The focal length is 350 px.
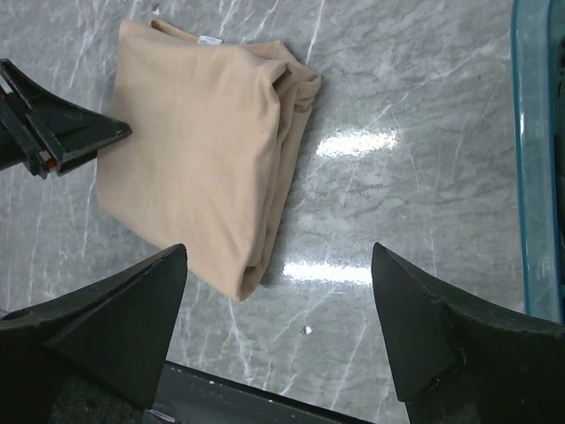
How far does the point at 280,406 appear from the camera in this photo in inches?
13.43

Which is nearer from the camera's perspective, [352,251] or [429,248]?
[429,248]

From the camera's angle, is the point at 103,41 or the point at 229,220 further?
the point at 103,41

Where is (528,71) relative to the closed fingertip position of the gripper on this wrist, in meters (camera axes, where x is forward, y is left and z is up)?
(0.007, -0.114, 0.082)

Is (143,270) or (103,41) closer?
(143,270)

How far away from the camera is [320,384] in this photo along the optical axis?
0.32m

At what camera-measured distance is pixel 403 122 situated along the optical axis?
265 mm

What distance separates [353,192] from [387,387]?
0.17 metres

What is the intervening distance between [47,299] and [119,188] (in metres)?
0.31

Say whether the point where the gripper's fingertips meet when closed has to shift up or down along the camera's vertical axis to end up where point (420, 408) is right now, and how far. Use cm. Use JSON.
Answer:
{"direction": "down", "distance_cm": 3.5}

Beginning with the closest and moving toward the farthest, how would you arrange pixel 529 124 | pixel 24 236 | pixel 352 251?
pixel 529 124 < pixel 352 251 < pixel 24 236

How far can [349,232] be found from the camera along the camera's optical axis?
0.29 metres

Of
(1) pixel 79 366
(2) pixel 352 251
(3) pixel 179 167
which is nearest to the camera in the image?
(1) pixel 79 366

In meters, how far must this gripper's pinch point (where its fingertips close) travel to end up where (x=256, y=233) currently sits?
0.15

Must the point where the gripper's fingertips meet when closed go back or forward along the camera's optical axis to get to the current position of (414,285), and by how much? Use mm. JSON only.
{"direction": "back", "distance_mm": 53}

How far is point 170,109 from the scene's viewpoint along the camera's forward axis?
35.6 cm

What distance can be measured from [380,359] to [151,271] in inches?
9.33

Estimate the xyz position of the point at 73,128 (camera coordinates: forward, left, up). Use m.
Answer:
(0.350, 0.220, 0.083)

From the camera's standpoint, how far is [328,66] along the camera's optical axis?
0.958ft

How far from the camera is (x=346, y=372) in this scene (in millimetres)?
304

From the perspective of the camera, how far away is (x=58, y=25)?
493 millimetres

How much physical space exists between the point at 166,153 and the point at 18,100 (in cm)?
14.1

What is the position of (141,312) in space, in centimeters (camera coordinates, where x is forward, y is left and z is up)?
(10.4, 4.5, -3.1)

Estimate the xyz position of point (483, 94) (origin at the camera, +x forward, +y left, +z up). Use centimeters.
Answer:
(23.6, -13.3, 8.0)

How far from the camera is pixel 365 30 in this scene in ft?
0.90

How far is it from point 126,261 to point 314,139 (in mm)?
306

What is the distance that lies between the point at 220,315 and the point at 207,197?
0.13 metres
